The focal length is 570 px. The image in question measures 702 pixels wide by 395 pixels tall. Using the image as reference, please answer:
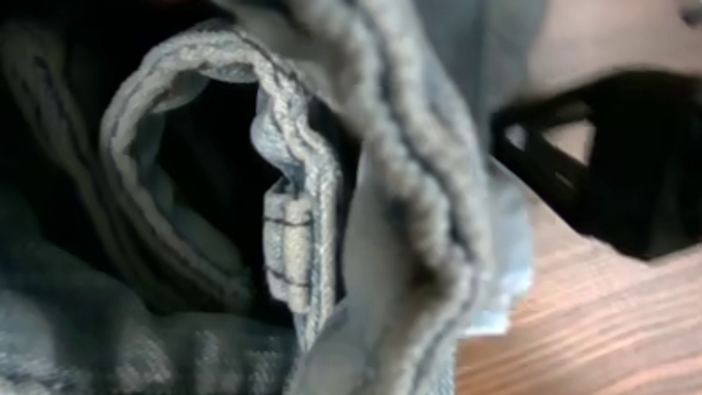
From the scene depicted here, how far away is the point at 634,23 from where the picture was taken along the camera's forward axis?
30.5 cm

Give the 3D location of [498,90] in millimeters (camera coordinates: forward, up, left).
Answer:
(282, 52, -72)

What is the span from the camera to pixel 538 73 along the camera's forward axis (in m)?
0.297

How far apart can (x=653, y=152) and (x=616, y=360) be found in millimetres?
212

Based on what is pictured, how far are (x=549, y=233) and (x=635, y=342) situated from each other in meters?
0.108

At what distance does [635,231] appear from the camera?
19.7 centimetres

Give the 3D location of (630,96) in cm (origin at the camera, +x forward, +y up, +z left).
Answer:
(20.3, 3.6, -9.9)

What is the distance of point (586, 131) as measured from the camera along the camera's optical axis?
310 mm

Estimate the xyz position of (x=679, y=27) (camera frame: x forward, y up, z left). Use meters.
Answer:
(0.313, 0.092, -0.179)

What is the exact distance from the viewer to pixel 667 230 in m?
0.199

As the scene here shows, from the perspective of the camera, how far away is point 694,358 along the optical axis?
37.5cm

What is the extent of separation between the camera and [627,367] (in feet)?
1.182

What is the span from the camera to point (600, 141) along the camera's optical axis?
0.699 ft

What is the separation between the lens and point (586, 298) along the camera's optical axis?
33.8 centimetres
